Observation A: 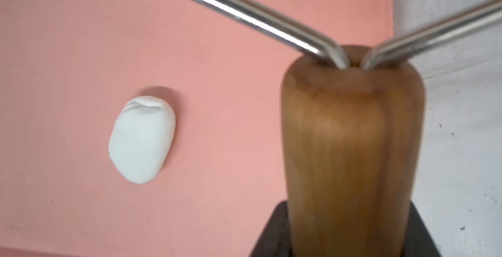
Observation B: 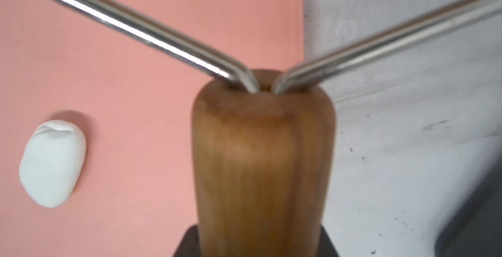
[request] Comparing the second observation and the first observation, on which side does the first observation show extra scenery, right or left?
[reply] left
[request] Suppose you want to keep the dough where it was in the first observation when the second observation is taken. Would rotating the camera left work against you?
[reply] no
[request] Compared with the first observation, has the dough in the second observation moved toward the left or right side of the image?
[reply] left
